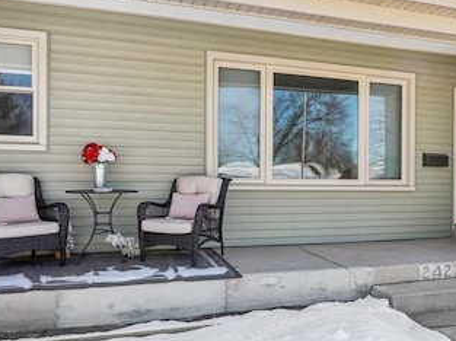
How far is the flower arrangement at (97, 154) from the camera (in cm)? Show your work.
Edge pixels: (80, 156), (117, 154)
Actual span ≈ 38.1 cm
Span in pixels = sqrt((117 - 80)^2 + (156 - 154)^2) = 37 px
Focal length ≈ 450 px
Distance from the camera = focal length * actual span / span in pixels = 450 * 38.1 / 37 = 463.4 cm
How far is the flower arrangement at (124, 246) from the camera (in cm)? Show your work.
Edge pixels: (105, 241), (139, 248)
Actual span ≈ 36.8 cm
Span in pixels = sqrt((139 - 105)^2 + (248 - 241)^2) = 35 px
Distance from the camera = focal length * actual span / span in pixels = 450 * 36.8 / 35 = 473.1 cm
